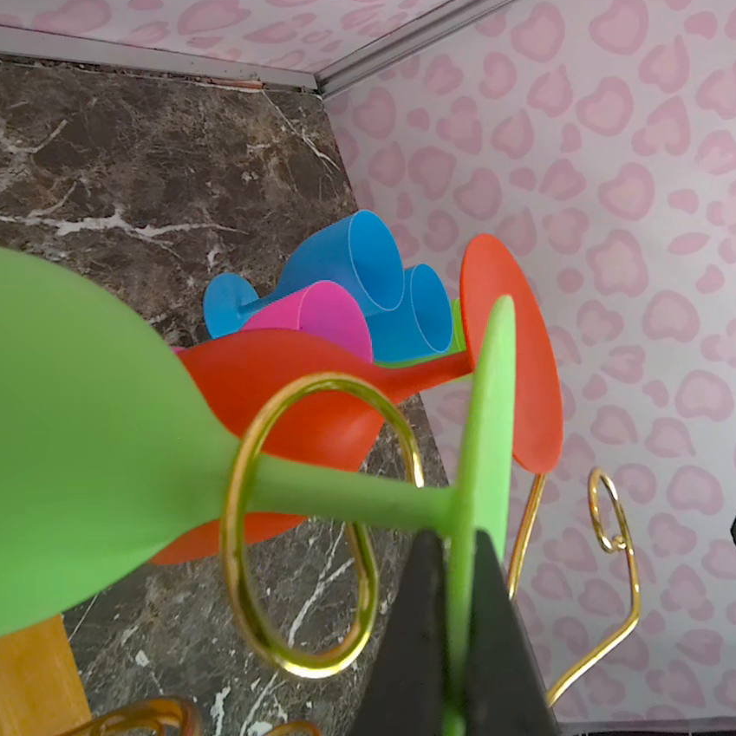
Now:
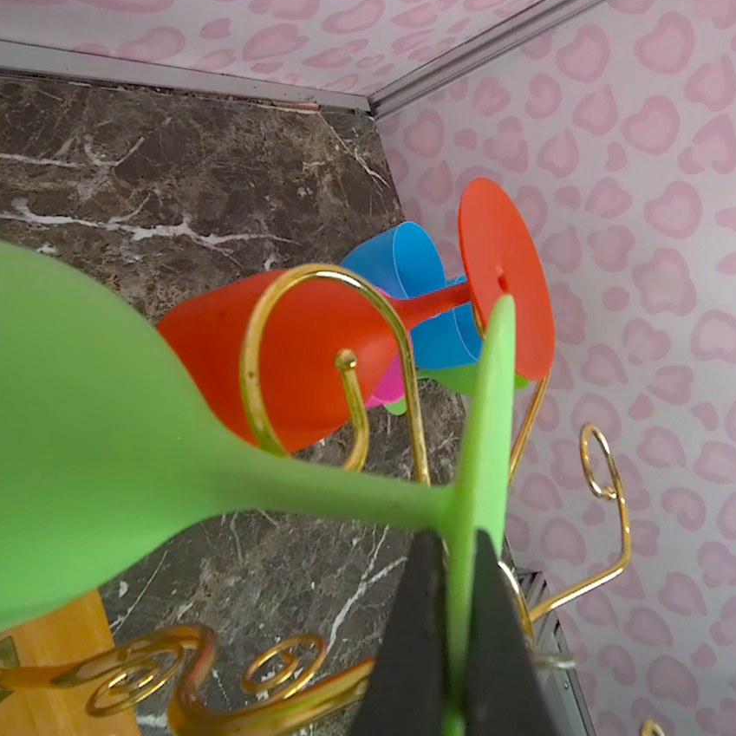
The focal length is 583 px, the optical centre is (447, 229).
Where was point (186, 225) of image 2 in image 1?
[119, 217]
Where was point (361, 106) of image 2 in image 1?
[307, 84]
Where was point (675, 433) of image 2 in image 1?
[628, 411]
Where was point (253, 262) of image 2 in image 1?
[195, 254]
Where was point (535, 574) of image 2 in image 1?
hidden
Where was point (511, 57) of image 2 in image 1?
[465, 34]
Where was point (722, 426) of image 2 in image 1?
[673, 402]
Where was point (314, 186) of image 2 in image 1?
[259, 171]
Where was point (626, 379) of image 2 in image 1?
[580, 359]
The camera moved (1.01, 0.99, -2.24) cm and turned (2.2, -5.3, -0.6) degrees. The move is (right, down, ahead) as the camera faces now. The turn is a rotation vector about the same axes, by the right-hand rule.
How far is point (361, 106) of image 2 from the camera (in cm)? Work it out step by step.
In image 1: (307, 84)
Lens distortion: small, but non-square pixels can throw off triangulation
Depth by eye ≈ 87.5 cm
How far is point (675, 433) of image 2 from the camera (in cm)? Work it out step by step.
In image 1: (628, 411)
Lens distortion: small, but non-square pixels can throw off triangulation
Depth by eye ≈ 81.0 cm
